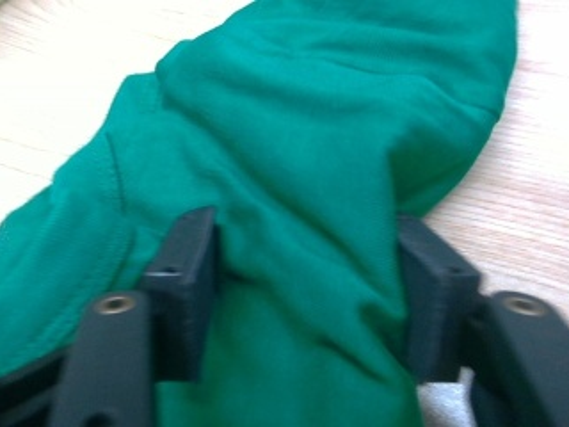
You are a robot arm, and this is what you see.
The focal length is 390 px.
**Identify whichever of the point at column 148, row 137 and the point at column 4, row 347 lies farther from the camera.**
the point at column 148, row 137

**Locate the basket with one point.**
not visible

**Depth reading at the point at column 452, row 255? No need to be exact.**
8 centimetres

